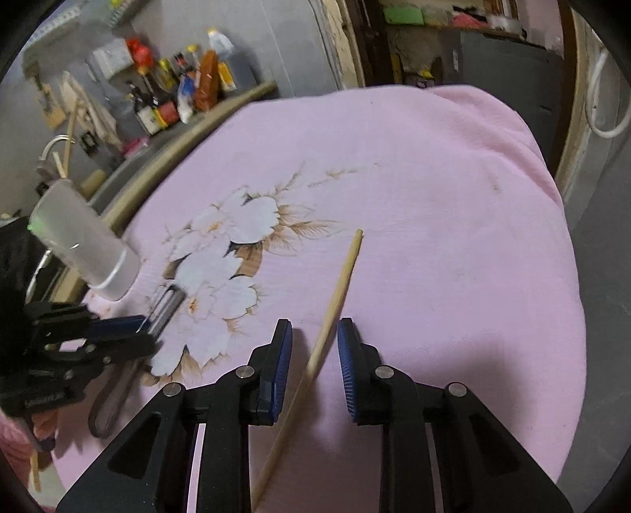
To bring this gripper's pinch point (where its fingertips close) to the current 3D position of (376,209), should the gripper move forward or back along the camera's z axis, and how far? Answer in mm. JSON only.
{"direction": "forward", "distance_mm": 31}

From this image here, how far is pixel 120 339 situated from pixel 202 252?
9.6 cm

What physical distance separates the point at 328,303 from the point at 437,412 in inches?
3.23

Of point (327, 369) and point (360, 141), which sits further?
point (360, 141)

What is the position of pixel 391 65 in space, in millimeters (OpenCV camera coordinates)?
(466, -1182, 1035)

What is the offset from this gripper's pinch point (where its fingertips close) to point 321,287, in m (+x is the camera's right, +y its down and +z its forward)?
(0.004, -0.023, 0.010)

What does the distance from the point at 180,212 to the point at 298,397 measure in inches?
9.01

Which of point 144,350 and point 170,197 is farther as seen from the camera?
point 170,197

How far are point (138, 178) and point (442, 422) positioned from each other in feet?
1.904

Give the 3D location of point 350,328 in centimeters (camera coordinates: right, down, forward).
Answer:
(1.7, 3.0, 10.9)

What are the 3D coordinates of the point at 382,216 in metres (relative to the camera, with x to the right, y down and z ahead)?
(0.047, -0.031, 0.156)

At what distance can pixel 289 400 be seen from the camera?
10.4 cm

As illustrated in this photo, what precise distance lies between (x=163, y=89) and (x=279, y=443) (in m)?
0.916

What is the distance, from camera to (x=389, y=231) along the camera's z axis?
147 mm

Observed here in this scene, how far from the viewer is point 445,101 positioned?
0.658 ft

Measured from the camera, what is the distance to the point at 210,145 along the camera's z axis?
1.084ft

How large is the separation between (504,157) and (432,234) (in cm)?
12.3

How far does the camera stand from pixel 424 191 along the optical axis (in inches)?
6.17

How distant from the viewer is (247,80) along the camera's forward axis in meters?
0.540

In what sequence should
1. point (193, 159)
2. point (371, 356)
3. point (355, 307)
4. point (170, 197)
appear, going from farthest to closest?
point (193, 159) → point (170, 197) → point (355, 307) → point (371, 356)

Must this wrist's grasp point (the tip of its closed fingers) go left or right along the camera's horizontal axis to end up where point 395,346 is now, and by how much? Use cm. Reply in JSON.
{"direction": "right", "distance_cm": 3.8}

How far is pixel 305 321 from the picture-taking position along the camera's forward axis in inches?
5.08

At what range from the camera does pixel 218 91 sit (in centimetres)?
55.4

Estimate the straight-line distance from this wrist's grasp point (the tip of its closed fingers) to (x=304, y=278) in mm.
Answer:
33

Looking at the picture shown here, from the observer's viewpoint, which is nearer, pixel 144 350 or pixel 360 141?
pixel 144 350

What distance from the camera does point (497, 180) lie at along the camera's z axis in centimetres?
13.9

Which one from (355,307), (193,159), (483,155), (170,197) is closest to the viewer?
(355,307)
